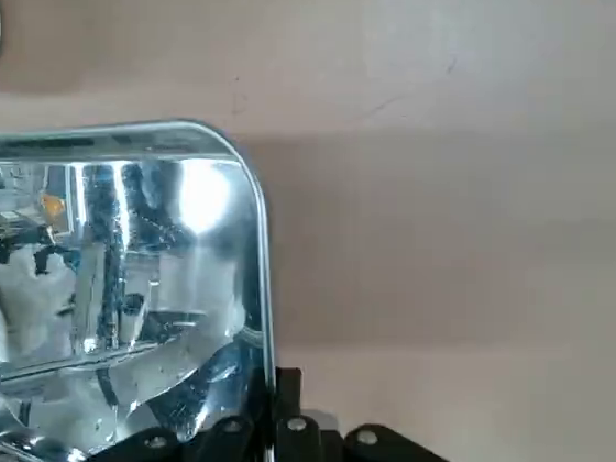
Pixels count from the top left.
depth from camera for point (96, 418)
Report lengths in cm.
approximately 18.4 cm

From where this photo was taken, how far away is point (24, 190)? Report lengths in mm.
approximately 179 mm

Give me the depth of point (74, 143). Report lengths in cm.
approximately 16.0 cm

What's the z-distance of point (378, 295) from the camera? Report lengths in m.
approximately 0.448 m

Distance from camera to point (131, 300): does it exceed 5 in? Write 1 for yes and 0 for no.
1

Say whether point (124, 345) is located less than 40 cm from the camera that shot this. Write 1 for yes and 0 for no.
1

